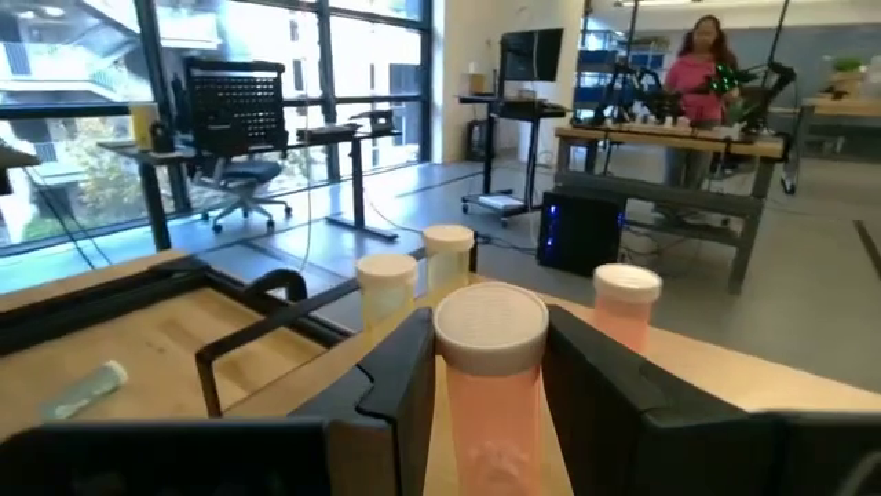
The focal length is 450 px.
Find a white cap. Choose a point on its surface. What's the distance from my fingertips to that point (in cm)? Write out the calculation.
Where the fingertips would meet: pixel (493, 323), depth ≈ 10.9 cm
White cap: pixel (490, 317), depth ≈ 9.9 cm
Ahead = object depth - fingertip depth = 9.9 - 10.9 = -1.0 cm
Right of the fingertips ≈ -0.1 cm
Down from the fingertips ≈ -0.3 cm
Total distance = √(ahead² + right² + down²) = √((-1.0)² + (-0.1)² + (-0.3)²) = 1.0 cm
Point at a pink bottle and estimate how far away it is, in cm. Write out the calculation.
Location: (625, 283)
Opposite edges: (597, 298), (650, 312)
Span in the image = √((650 - 597)² + (312 - 298)²) = 55 px
Physical span ≈ 2.2 cm
Distance from the camera = focal length · physical span / span in the image = 450 · 2.2 / 55 = 18.0 cm
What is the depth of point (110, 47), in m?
2.93
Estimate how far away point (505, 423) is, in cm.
10.7
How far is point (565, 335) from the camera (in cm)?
8.7
